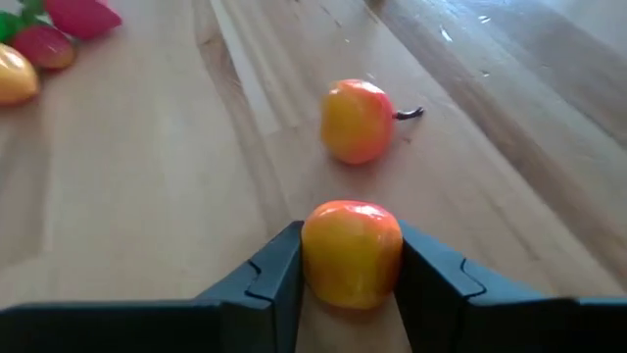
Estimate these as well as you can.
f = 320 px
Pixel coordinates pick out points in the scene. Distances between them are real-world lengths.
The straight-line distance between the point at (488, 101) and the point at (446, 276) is 106 mm.
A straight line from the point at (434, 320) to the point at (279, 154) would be 88 mm long.
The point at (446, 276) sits 67 mm from the camera.
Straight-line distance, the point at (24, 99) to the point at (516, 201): 239 mm.
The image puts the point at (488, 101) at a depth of 143 mm.
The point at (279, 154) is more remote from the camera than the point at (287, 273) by 65 mm.
